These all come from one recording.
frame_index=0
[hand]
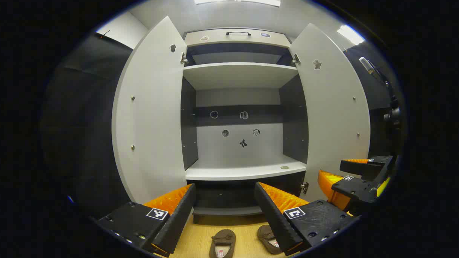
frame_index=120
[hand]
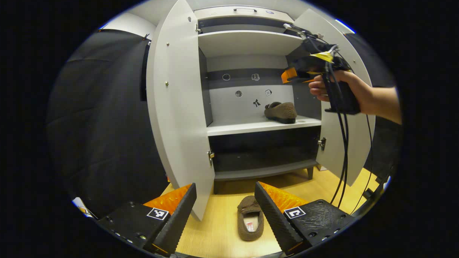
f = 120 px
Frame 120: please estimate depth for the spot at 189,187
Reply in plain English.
Seen from the camera, the spot at 189,187 lies at a depth of 4.9 in.
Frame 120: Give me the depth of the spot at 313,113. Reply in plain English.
The distance from the camera to the spot at 313,113 comes out to 17.9 in.
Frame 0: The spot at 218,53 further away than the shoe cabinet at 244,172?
yep
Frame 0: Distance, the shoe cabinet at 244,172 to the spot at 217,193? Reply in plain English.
Taking depth into account, the shoe cabinet at 244,172 and the spot at 217,193 are 11.2 in apart.
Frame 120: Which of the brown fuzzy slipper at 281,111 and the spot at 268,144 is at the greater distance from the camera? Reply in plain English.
Looking at the brown fuzzy slipper at 281,111 and the spot at 268,144, the one further back is the spot at 268,144.
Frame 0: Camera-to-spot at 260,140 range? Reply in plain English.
The z-distance from the camera to the spot at 260,140 is 25.7 in.
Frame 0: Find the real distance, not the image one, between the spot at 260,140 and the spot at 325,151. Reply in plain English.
The segment joining the spot at 260,140 and the spot at 325,151 has a length of 15.3 in.
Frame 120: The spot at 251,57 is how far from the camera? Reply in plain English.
Seen from the camera, the spot at 251,57 lies at a depth of 23.2 in.
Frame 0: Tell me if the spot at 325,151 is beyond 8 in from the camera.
yep
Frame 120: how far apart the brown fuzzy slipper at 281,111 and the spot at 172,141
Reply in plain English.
The direct distance between the brown fuzzy slipper at 281,111 and the spot at 172,141 works out to 15.4 in.
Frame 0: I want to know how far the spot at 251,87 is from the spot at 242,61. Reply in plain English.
Between the spot at 251,87 and the spot at 242,61, the distance is 7.2 in.
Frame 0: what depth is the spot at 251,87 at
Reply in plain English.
The spot at 251,87 has a depth from the camera of 25.1 in.
